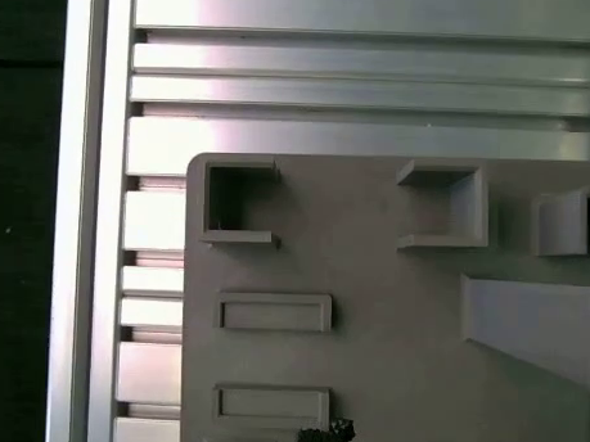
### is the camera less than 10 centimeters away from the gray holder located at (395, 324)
No.

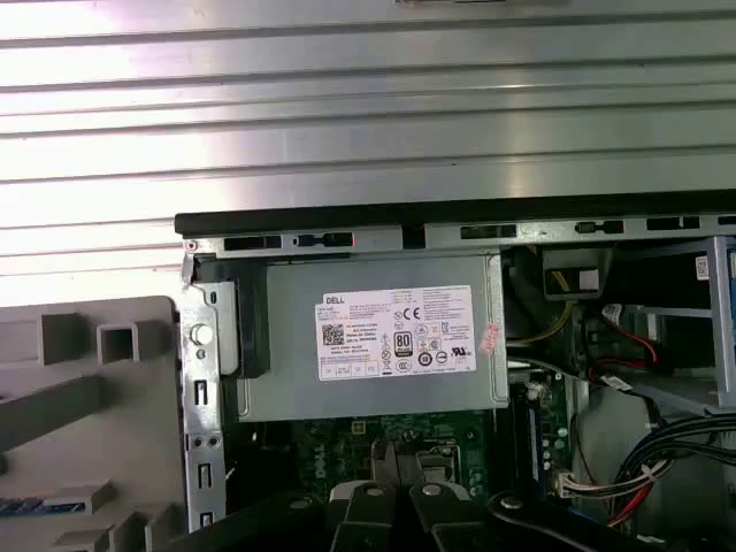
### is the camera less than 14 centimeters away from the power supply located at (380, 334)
No.

